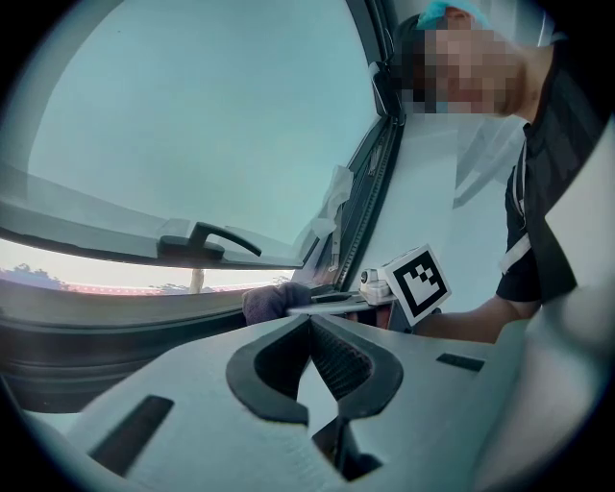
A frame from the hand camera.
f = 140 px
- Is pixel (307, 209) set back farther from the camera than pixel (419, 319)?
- yes
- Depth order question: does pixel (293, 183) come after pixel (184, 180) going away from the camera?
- yes
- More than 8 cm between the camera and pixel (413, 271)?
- yes
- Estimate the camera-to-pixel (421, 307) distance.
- 11.3 cm
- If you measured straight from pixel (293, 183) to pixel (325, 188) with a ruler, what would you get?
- 15.8 cm
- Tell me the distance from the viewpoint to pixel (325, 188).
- 48.8 cm
